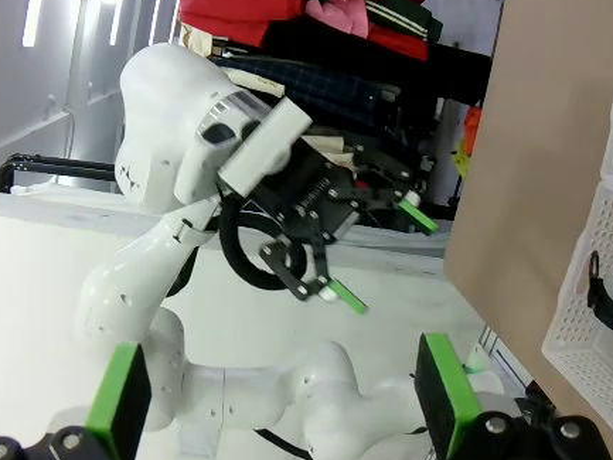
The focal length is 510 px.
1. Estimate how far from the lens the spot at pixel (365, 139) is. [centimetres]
Around 190.4 centimetres.
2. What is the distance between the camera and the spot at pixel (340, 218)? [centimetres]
Around 44.7 centimetres.
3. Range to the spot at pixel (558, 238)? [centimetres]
Around 65.1 centimetres.
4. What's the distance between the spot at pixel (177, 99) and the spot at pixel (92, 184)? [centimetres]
Around 193.8 centimetres.
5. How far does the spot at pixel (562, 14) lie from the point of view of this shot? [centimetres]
Around 65.7 centimetres.
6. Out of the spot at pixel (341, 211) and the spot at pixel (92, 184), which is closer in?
The spot at pixel (341, 211).
